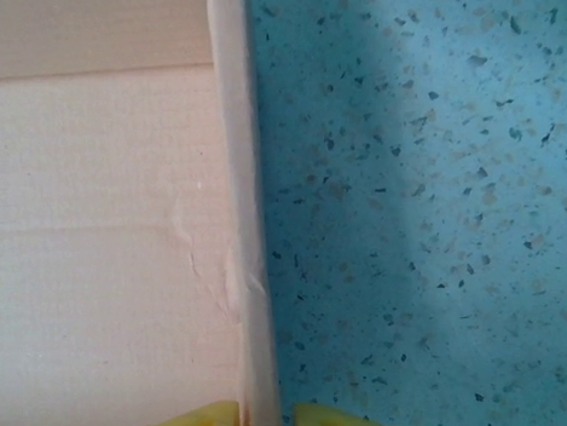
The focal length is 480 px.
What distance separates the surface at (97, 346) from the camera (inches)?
4.5 inches
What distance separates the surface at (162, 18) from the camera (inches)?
4.3 inches
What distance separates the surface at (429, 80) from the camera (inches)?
4.6 inches
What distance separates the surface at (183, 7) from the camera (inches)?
4.3 inches
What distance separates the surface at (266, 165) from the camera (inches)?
4.6 inches
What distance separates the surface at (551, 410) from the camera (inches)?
4.6 inches
